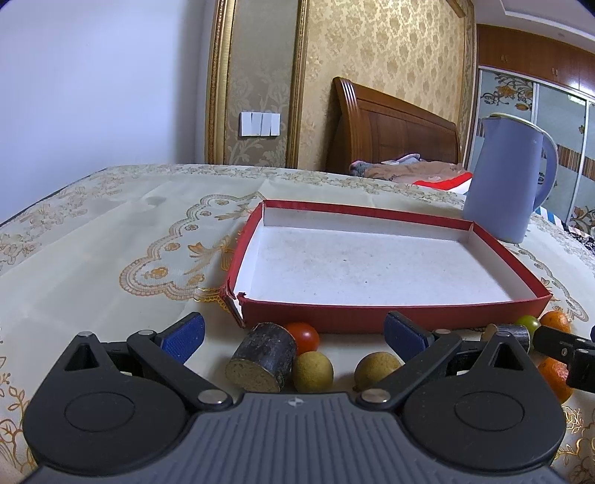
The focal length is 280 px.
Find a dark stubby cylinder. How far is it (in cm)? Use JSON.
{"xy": [261, 362], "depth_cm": 13.6}
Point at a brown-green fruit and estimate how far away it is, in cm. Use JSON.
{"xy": [379, 365], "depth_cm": 14.7}
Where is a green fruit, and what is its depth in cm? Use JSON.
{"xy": [312, 373], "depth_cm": 14.4}
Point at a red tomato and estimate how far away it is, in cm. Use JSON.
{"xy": [306, 338], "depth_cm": 16.9}
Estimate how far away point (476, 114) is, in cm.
273.2
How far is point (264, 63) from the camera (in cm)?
85.6
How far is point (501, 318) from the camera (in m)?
0.197
